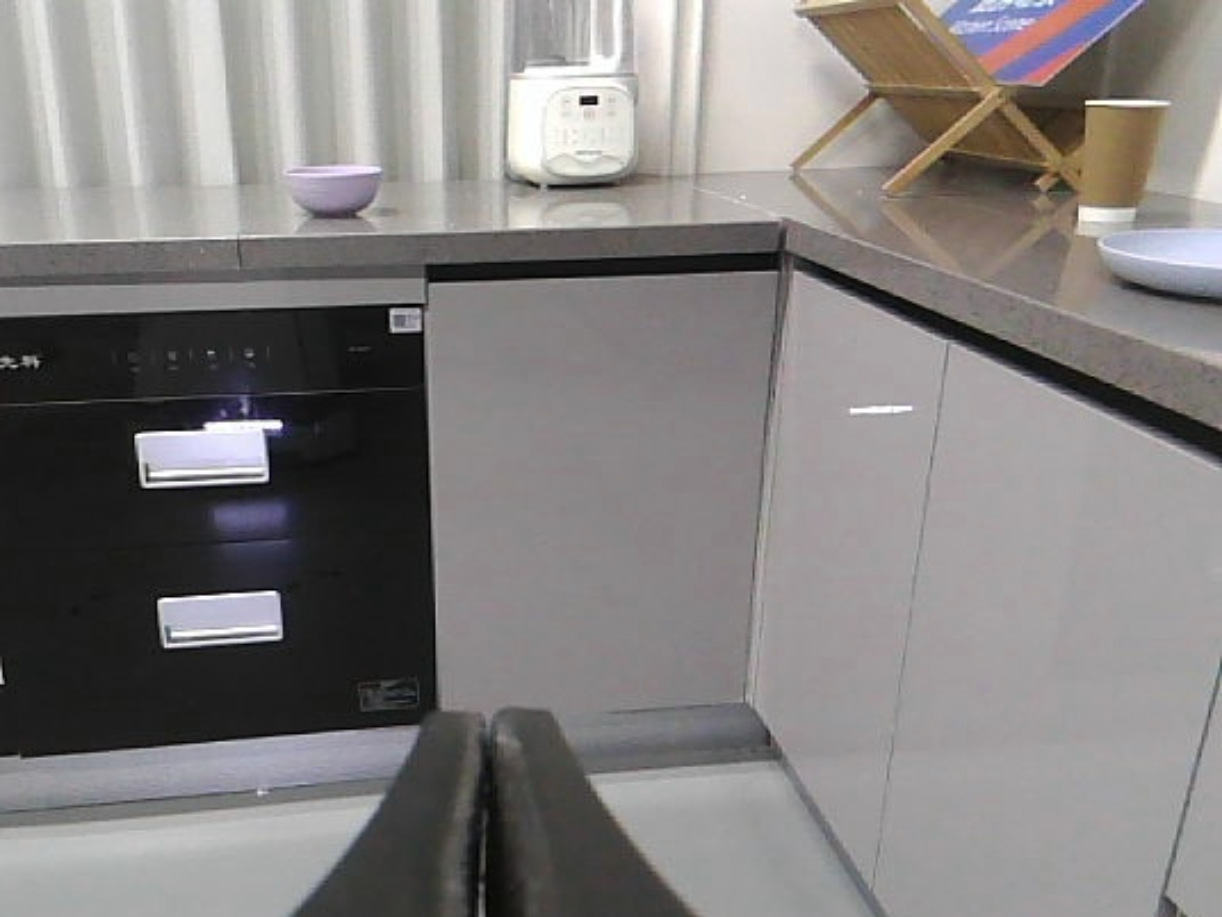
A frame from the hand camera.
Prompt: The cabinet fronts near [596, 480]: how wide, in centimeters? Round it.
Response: ~46 centimeters

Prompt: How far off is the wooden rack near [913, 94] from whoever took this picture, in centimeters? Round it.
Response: ~176 centimeters

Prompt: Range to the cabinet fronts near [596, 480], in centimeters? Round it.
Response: ~155 centimeters

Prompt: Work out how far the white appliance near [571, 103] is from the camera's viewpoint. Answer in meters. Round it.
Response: ~1.75 meters

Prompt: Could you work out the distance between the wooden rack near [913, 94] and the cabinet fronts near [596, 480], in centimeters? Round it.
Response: ~82 centimeters

